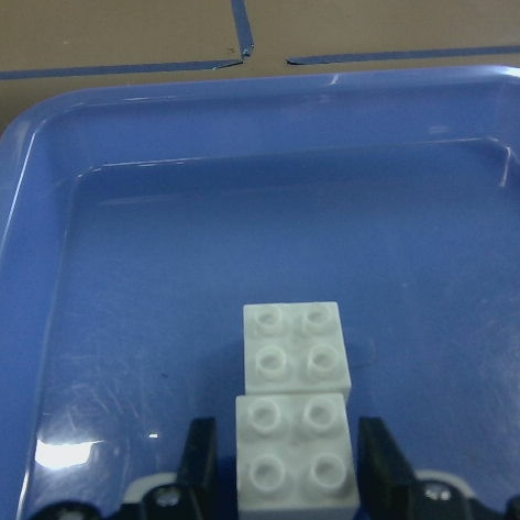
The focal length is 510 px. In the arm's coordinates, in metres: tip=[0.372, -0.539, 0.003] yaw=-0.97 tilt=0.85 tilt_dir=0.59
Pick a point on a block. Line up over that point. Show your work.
Block: pixel (297, 480)
Where the gripper would land: (288, 451)
Gap right in the image: about 0.000 m
Gap up in the image: about -0.016 m
Image right, in the arm's axes = (cos(yaw), sin(yaw)) = (cos(-0.97), sin(-0.97)) = (0.565, -0.825)
Image up, in the arm's axes = (-sin(yaw), cos(yaw)) = (0.825, 0.565)
Move = gap right * image right + gap up * image up = 0.000 * (0.565, -0.825) + (-0.016) * (0.825, 0.565) = (-0.013, -0.009) m
Target = tip + move = (0.372, -0.539) + (-0.013, -0.009) = (0.359, -0.548) m
Length of the move = sqrt((-0.013)^2 + (-0.009)^2) = 0.016 m
Already lined up (within 0.02 m)? 0.016 < 0.02, so yes
